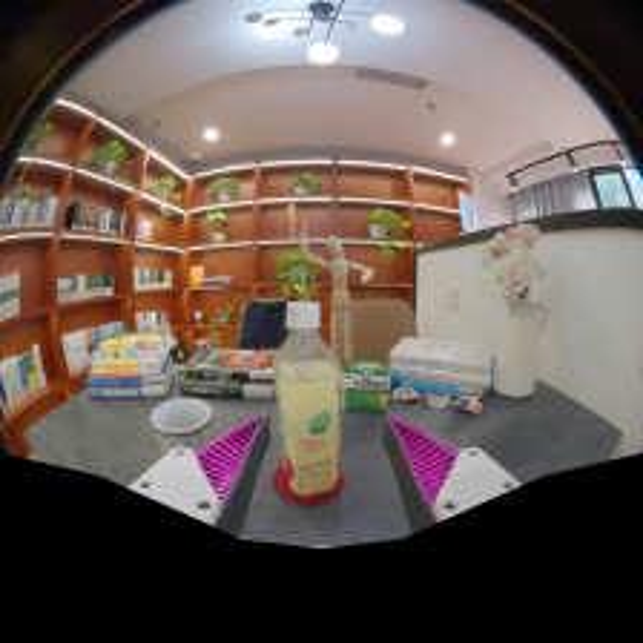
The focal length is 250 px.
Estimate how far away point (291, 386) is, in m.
0.212
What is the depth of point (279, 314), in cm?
111.3
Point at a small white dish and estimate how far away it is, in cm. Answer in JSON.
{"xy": [182, 417], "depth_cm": 25.9}
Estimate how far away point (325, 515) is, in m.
0.200
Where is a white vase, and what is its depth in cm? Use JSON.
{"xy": [515, 317], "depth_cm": 39.9}
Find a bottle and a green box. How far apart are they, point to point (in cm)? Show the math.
Bottle: at (311, 417), depth ≈ 21.5 cm
Green box: at (368, 380), depth ≈ 41.7 cm
Gap across the image ≈ 9.0 cm
Depth gap = 41.7 - 21.5 = 20.2 cm
Distance = √(gap across the image² + depth gap²) = √(9.0² + 20.2²) = 22.1 cm
